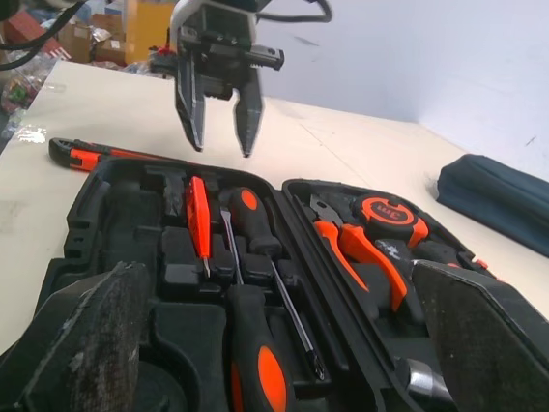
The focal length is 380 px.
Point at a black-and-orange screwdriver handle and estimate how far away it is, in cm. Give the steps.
Location: (262, 391)
Opposite edges: (231, 377), (283, 367)
Apparent size = sqrt((283 - 231)**2 + (377 - 367)**2) = 53 px
True size ~ 2.3 cm
Depth = focal length * true size / apparent size = 380 * 2.3 / 53 = 16.5 cm
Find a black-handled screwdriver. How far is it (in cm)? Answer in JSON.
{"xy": [249, 213], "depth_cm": 27.6}
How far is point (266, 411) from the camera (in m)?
0.145
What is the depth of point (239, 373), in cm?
16.3
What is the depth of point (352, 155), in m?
0.560
